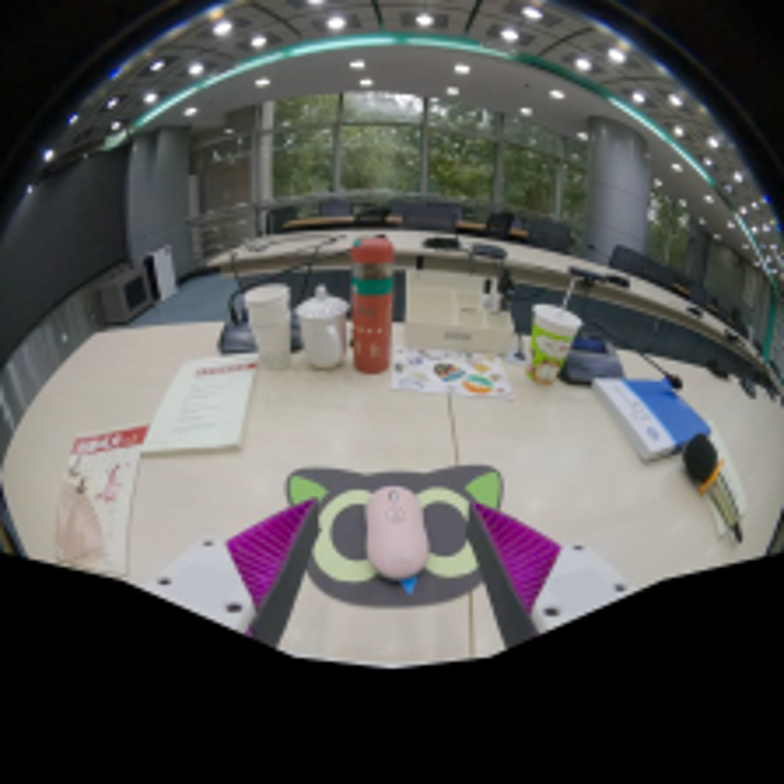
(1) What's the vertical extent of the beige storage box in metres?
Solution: 0.113 m.
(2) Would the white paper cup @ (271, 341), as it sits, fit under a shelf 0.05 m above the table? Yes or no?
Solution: No.
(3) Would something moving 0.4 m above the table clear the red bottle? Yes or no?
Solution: Yes.
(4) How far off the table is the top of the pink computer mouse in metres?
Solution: 0.038 m.
